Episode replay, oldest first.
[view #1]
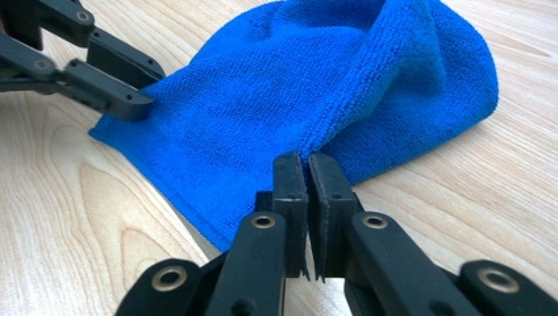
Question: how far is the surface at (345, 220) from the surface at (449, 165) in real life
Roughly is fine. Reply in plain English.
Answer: They're about 4 inches apart.

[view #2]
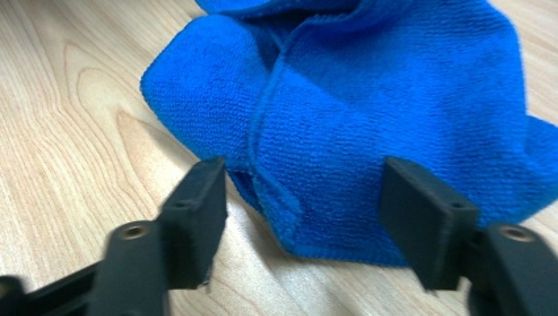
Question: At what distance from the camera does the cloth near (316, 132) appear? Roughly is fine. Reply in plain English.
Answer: About 4 inches.

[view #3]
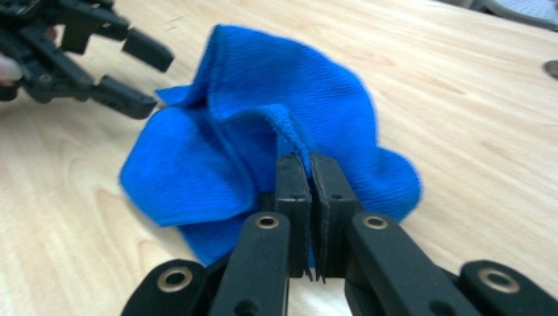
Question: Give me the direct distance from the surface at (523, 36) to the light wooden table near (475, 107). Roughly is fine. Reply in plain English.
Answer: Estimated: 7 inches.

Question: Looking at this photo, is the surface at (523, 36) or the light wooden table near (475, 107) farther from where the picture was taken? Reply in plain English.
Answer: the surface at (523, 36)

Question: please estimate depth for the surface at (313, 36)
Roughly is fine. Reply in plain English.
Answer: Around 13 inches.

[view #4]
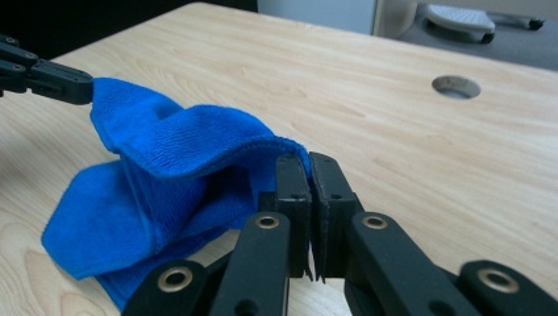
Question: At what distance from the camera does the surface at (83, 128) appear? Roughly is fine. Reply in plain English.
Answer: Looks like 13 inches.

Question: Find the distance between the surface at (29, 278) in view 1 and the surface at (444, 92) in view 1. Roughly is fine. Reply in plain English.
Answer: Close to 8 inches.

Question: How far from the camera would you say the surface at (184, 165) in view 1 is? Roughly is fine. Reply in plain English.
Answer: Approximately 6 inches.

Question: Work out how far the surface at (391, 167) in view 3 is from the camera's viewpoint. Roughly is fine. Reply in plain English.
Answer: Looks like 6 inches.

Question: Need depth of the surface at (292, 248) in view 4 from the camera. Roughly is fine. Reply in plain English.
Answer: Depth: 3 inches.

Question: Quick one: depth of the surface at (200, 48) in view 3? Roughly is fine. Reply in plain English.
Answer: Looks like 13 inches.

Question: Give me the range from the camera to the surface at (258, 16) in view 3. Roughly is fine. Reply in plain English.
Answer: Roughly 15 inches.

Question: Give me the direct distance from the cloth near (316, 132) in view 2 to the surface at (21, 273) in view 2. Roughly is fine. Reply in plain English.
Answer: Best guess: 5 inches.

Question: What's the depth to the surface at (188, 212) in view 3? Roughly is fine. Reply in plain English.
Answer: It's about 6 inches away.

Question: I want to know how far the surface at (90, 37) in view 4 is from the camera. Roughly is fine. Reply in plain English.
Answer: About 39 inches.

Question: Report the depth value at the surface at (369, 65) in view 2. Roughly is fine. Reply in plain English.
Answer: I'd estimate 5 inches.

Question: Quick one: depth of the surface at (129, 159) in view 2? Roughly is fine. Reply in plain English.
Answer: 5 inches from the camera.

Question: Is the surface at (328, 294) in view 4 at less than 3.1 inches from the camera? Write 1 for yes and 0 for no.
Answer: 0

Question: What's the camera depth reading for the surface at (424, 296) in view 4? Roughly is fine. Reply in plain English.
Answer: About 2 inches.

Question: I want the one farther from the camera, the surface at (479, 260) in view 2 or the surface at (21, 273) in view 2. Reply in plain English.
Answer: The surface at (21, 273) in view 2 is further away.

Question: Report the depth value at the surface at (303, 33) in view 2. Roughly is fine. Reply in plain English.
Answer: Looks like 5 inches.

